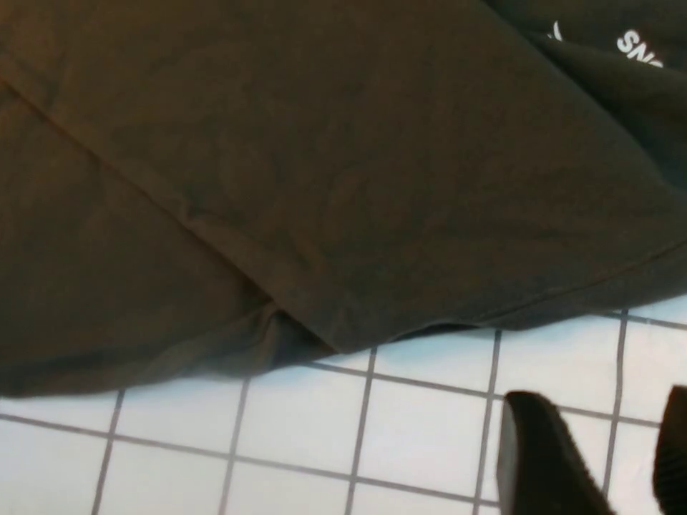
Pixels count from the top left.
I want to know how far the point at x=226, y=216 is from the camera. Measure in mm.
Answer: 267
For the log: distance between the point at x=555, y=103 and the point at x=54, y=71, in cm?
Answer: 21.1
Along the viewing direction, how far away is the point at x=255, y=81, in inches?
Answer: 10.9
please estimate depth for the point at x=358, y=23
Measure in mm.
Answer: 281
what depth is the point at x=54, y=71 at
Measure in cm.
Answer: 28.2
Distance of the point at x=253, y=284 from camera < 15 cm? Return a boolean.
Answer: False
